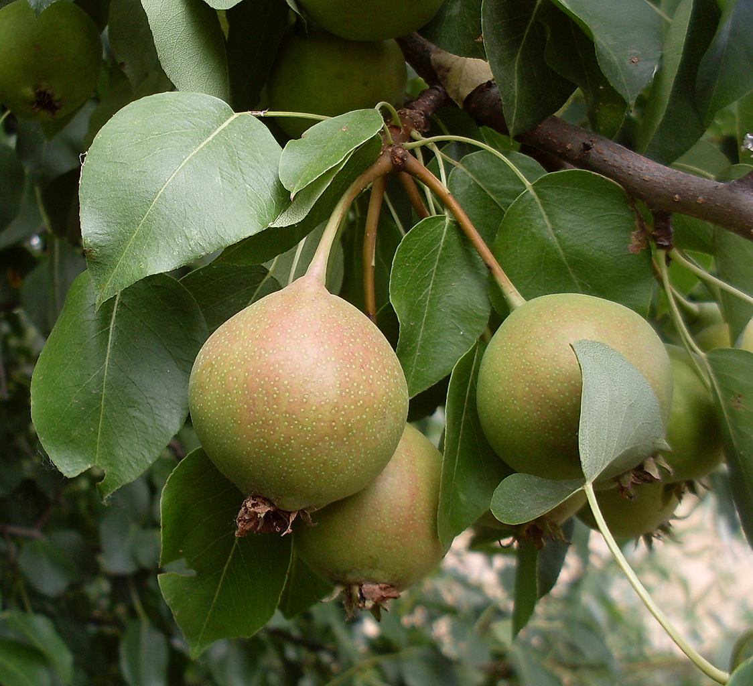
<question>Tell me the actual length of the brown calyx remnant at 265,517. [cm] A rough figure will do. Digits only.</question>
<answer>2</answer>
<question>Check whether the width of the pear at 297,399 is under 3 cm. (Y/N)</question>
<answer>N</answer>
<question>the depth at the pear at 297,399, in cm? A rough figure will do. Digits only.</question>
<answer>28</answer>
